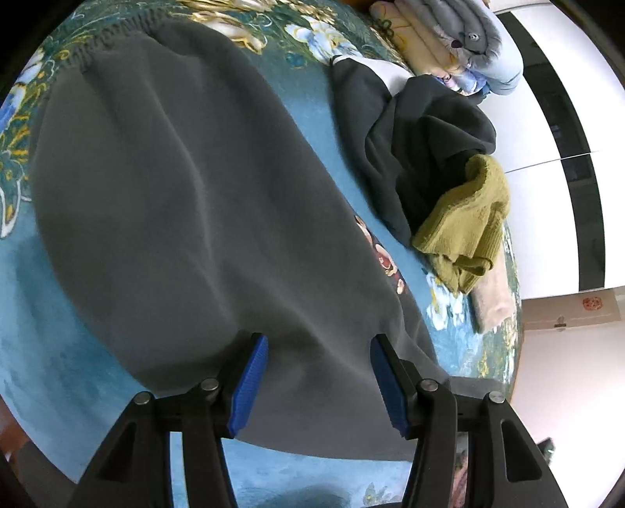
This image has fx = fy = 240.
How far into the scene is point (x=247, y=149), counting from the camera?
Answer: It's about 143mm away.
Not the pixel distance, the real one: how far is point (x=243, y=219) from point (x=335, y=149)?
Answer: Straight line: 164mm.
Can you see whether point (x=138, y=331) or point (x=372, y=129) is farther from the camera?
Answer: It's point (x=372, y=129).
point (x=335, y=149) vs point (x=243, y=219), which is further away
Answer: point (x=335, y=149)
